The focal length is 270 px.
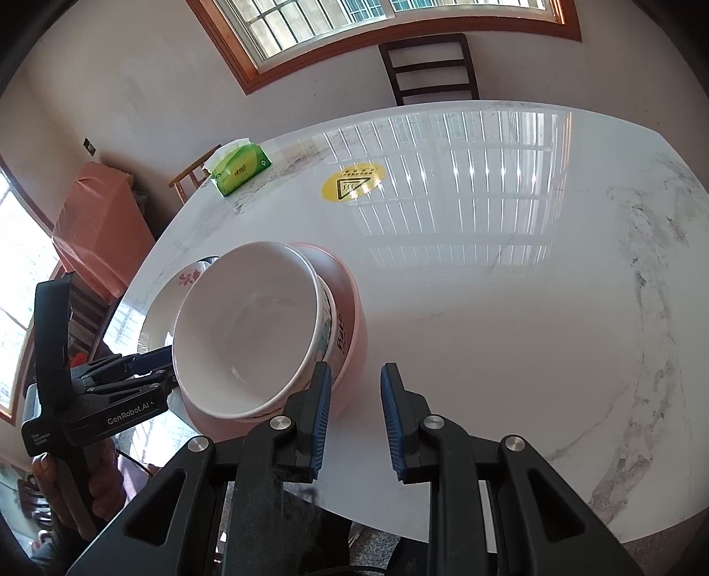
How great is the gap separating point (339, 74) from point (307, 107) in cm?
24.2

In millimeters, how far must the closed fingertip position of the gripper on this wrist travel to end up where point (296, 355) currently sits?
62

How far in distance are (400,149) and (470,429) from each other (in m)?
0.41

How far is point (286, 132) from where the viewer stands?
118.8cm

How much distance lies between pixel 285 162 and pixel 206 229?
222 mm

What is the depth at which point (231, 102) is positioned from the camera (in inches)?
41.21

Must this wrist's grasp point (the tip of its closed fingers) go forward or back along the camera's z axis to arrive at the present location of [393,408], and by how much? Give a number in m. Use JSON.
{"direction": "back", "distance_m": 0.038}

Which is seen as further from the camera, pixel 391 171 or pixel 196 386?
pixel 391 171

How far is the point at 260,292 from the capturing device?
191mm

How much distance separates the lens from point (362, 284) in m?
0.26

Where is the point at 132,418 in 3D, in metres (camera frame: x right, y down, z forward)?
(-0.138, 0.073, 0.116)

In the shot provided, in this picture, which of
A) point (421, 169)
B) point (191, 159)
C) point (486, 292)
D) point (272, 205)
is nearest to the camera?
point (486, 292)

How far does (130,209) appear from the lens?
1.57 meters

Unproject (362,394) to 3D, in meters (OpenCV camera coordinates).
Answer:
(0.007, 0.073, 0.206)

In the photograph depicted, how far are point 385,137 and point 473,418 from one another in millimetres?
469

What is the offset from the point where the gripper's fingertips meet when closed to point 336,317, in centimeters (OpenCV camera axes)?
(-1.0, -2.8, 2.4)

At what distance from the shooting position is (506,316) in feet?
0.64

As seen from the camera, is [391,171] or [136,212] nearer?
[391,171]

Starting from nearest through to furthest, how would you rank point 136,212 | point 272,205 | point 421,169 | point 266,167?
1. point 421,169
2. point 272,205
3. point 266,167
4. point 136,212

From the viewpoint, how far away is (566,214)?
0.22 meters

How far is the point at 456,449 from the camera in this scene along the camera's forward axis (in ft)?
0.22

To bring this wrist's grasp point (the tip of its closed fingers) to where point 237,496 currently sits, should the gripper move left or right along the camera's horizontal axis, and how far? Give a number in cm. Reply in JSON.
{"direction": "left", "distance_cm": 2.9}

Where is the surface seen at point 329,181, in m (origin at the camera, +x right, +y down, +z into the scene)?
(-0.038, -0.189, 0.401)

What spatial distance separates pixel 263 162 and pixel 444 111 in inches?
16.00

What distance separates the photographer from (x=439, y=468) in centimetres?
6.1

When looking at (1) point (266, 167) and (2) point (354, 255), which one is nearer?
(2) point (354, 255)

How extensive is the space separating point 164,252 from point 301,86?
3.202ft
